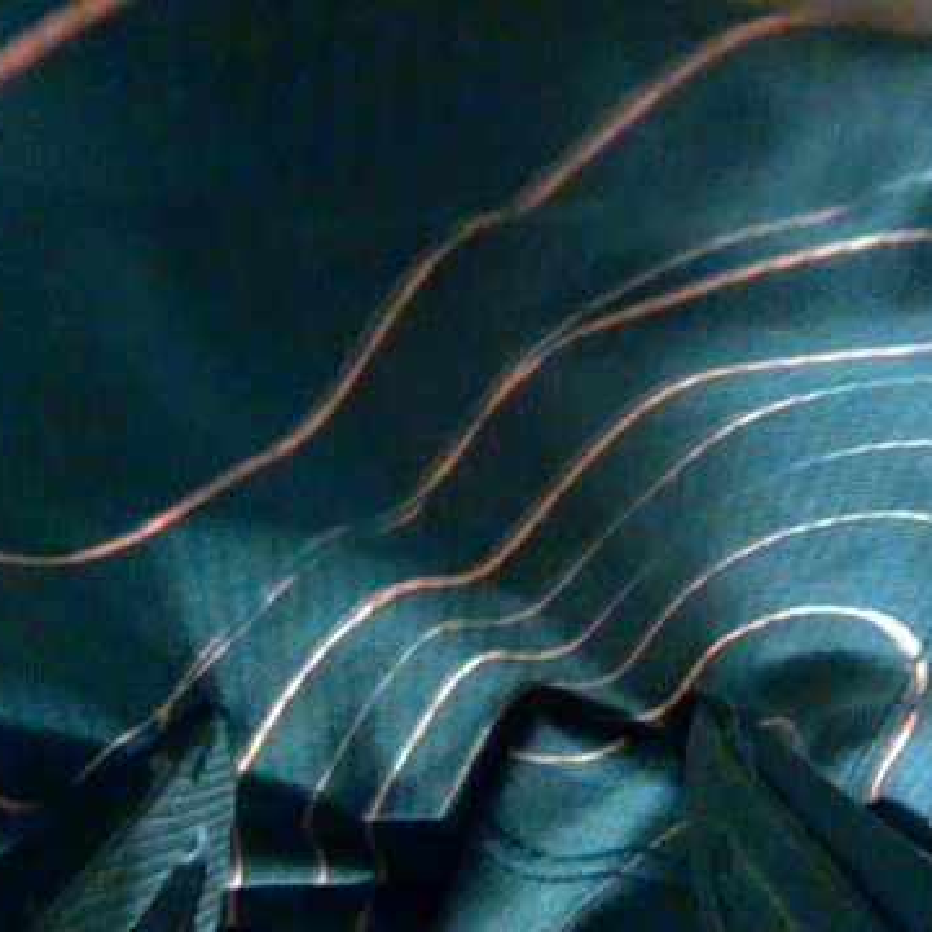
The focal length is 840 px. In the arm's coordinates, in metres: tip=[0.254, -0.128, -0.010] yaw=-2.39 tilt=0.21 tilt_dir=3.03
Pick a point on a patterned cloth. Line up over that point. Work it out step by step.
Patterned cloth: at (433, 379)
Where the gripper would land: (447, 763)
Gap right in the image ≈ 0.000 m
Gap up in the image ≈ 0.048 m
Image right, in the arm's axes = (cos(yaw), sin(yaw)) = (cos(-2.39), sin(-2.39)) = (-0.731, -0.683)
Image up, in the arm's axes = (-sin(yaw), cos(yaw)) = (0.683, -0.731)
Move = gap right × image right + gap up × image up = 0.000 × (-0.731, -0.683) + 0.048 × (0.683, -0.731) = (0.033, -0.035) m
Target = tip + move = (0.254, -0.128) + (0.033, -0.035) = (0.287, -0.163) m
Length of the move = √(0.033² + (-0.035)²) = 0.048 m
Lined up before moving (within 0.02 m)? 0.048 ≥ 0.02, so no
